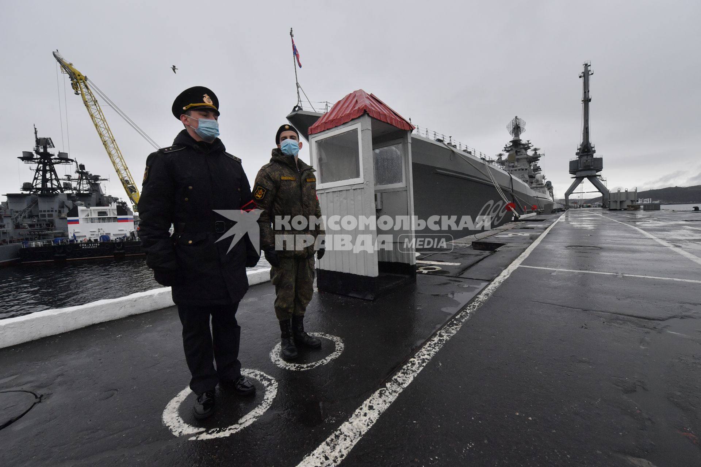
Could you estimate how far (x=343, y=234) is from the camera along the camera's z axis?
12.7 ft

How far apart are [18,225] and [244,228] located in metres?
53.3

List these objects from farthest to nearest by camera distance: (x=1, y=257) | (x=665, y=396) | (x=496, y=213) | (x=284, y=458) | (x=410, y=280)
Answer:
1. (x=1, y=257)
2. (x=496, y=213)
3. (x=410, y=280)
4. (x=665, y=396)
5. (x=284, y=458)

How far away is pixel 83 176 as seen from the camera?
45000 millimetres

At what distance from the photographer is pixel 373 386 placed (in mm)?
1952

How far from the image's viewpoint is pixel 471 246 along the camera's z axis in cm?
841

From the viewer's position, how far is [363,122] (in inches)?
141

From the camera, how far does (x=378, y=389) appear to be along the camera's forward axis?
1921 mm

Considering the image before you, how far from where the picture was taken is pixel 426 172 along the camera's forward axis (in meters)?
13.5

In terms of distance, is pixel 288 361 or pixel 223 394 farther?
pixel 288 361

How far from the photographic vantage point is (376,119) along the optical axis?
3.82 m

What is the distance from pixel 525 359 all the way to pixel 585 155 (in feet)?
211

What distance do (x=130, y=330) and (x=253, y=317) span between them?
1354 mm

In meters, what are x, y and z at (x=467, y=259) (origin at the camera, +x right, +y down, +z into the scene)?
(2.70, 0.61, 6.22)

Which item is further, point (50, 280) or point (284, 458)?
point (50, 280)

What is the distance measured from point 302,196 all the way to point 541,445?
2421 millimetres

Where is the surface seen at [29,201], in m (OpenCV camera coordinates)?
(-44.37, -4.41, 37.19)

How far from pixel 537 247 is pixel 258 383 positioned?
843 cm

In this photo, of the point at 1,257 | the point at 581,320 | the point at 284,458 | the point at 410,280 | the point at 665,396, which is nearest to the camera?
the point at 284,458

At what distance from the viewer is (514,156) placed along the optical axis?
36594 millimetres

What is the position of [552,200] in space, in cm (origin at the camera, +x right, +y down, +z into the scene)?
(4017, -658, 5366)

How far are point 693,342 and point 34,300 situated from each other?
1192 inches
